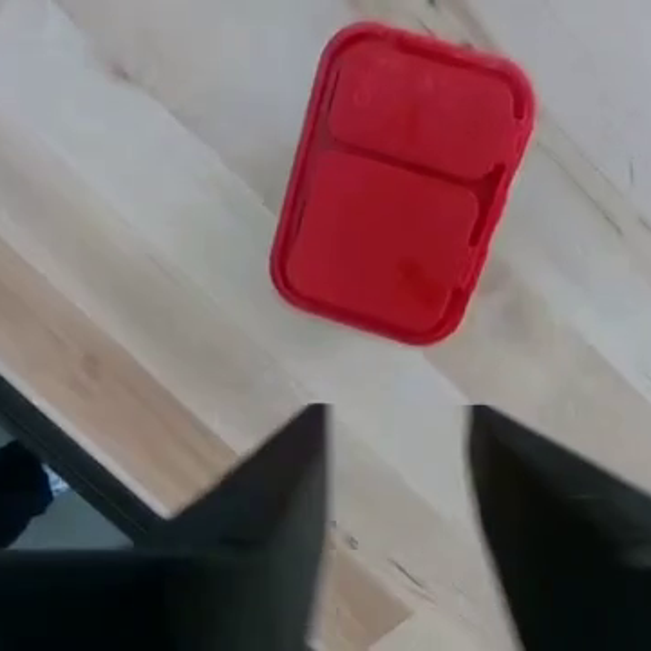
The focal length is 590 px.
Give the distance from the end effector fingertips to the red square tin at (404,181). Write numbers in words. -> five centimetres
